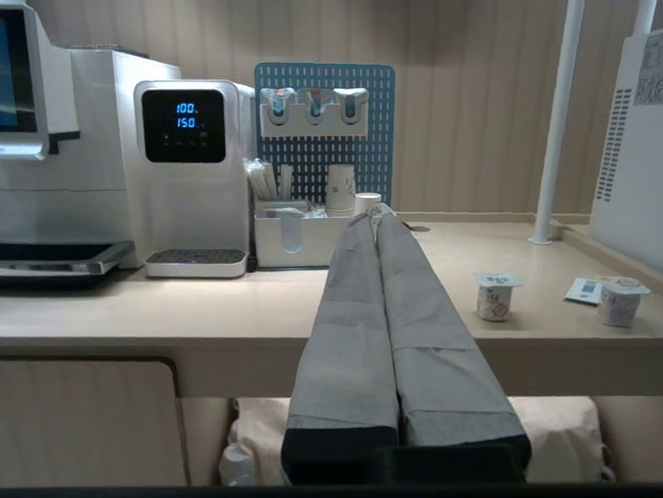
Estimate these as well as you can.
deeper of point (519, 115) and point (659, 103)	point (519, 115)
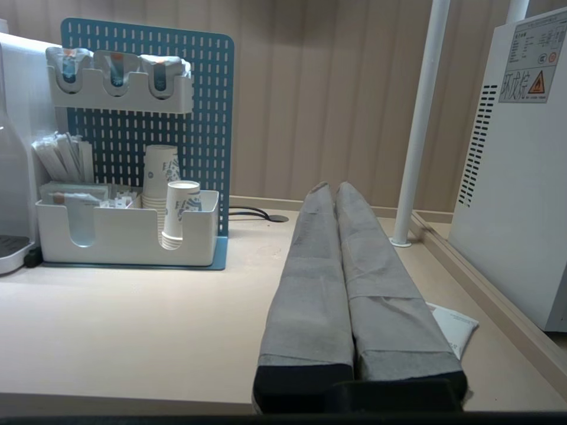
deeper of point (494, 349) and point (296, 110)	point (296, 110)
